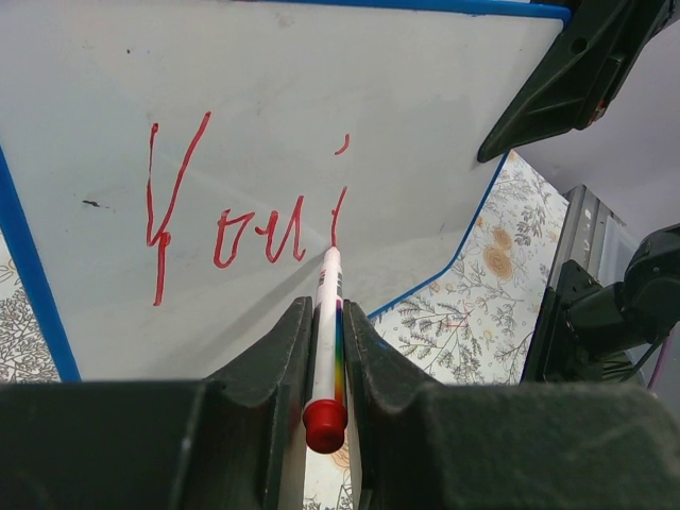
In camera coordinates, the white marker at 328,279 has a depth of 17 cm.
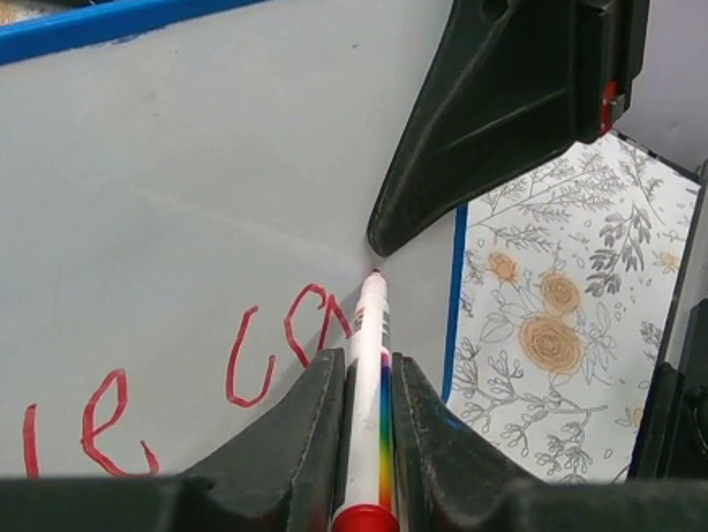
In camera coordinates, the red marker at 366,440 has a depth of 11 cm.
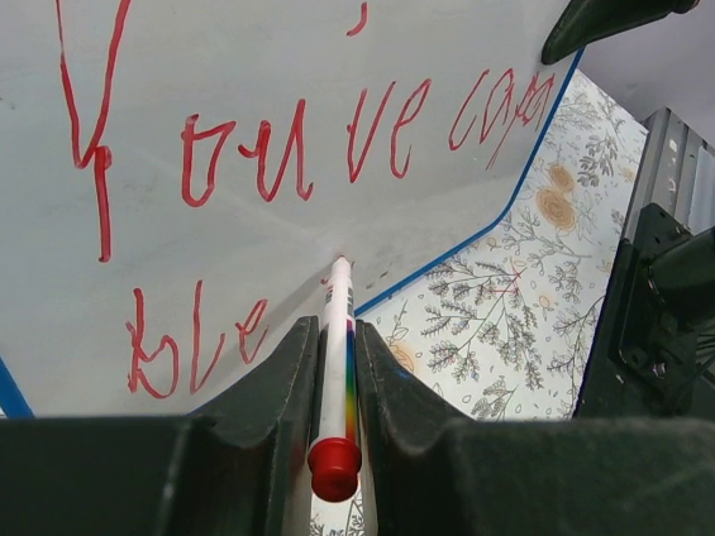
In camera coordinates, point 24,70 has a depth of 9 cm.
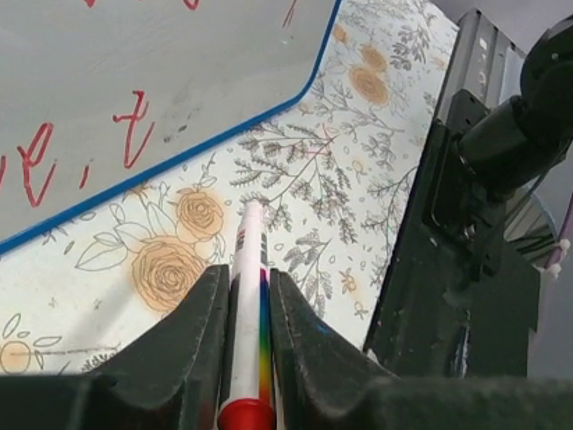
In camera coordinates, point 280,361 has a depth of 9 cm.
